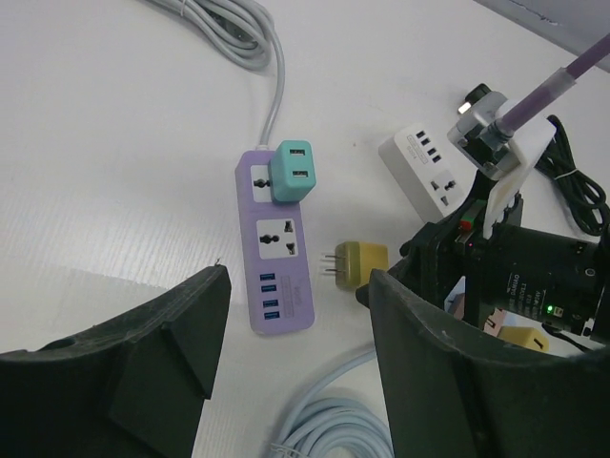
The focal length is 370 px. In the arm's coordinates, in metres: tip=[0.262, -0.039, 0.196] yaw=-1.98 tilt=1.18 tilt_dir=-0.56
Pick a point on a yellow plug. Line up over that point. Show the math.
Yellow plug: at (360, 265)
Going straight down, the gripper lands at: (231, 303)
Gap right in the image ~ 0.111 m
Gap up in the image ~ 0.036 m
Image right, in the arm's axes = (cos(yaw), sin(yaw)) = (cos(-1.98), sin(-1.98)) = (-0.398, -0.917)
Image up, in the arm's axes = (-sin(yaw), cos(yaw)) = (0.917, -0.398)
Move = gap right * image right + gap up * image up = 0.111 * (-0.398, -0.917) + 0.036 * (0.917, -0.398) = (-0.011, -0.116) m
New position = tip + move = (0.262, -0.039) + (-0.011, -0.116) = (0.251, -0.155) m
Length of the move = sqrt((-0.011)**2 + (-0.116)**2) = 0.117 m
Lined up already (within 0.02 m)? 0.117 >= 0.02, so no
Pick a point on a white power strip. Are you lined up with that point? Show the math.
White power strip: at (429, 167)
Going straight down, the gripper lands at: (231, 303)
Gap right in the image ~ 0.191 m
Gap up in the image ~ 0.145 m
Image right, in the arm's axes = (cos(yaw), sin(yaw)) = (cos(-1.98), sin(-1.98)) = (-0.398, -0.917)
Image up, in the arm's axes = (-sin(yaw), cos(yaw)) = (0.917, -0.398)
Move = gap right * image right + gap up * image up = 0.191 * (-0.398, -0.917) + 0.145 * (0.917, -0.398) = (0.057, -0.233) m
New position = tip + move = (0.262, -0.039) + (0.057, -0.233) = (0.319, -0.272) m
Length of the move = sqrt(0.057**2 + (-0.233)**2) = 0.240 m
Lined up (within 0.02 m)? 0.240 >= 0.02, so no
